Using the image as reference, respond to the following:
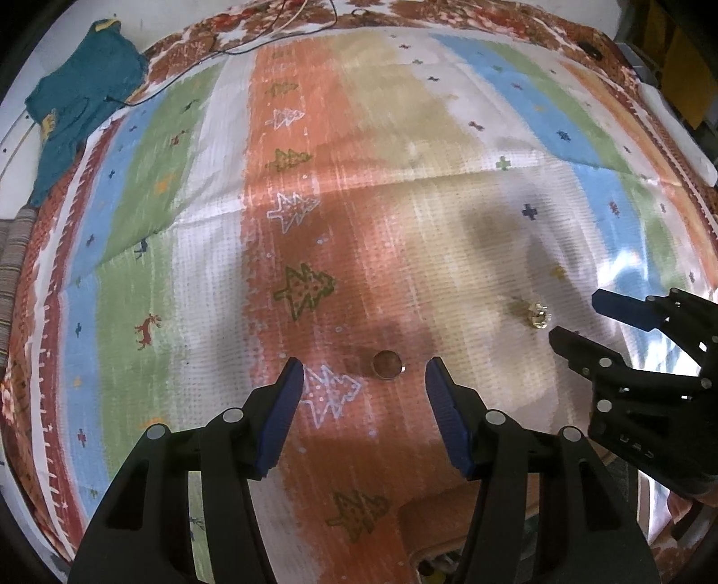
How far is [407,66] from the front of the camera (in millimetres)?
272

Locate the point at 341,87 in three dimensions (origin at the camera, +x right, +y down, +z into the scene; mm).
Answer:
(-26, -242, 253)

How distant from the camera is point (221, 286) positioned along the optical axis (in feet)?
0.584

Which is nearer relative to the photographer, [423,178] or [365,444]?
[365,444]

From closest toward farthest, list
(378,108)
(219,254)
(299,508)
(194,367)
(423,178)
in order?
(299,508), (194,367), (219,254), (423,178), (378,108)

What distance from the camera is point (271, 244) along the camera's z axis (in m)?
0.189

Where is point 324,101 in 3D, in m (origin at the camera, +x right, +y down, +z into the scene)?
(-0.044, -0.212, 0.245)

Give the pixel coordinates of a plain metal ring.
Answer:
[387, 364]

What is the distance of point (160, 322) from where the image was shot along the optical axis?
170 millimetres

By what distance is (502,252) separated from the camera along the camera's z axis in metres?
0.186

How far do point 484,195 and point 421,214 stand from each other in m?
0.061

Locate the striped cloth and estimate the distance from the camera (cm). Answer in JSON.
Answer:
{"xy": [404, 134], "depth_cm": 22.3}

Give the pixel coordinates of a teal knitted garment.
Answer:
(80, 103)

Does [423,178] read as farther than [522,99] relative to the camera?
No

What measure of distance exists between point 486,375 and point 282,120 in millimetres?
296

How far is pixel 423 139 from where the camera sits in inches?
8.71

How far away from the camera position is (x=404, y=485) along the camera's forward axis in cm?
14.0

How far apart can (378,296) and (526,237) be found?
0.128 meters

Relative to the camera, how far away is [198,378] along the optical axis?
15.7cm

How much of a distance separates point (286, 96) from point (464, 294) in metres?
0.289
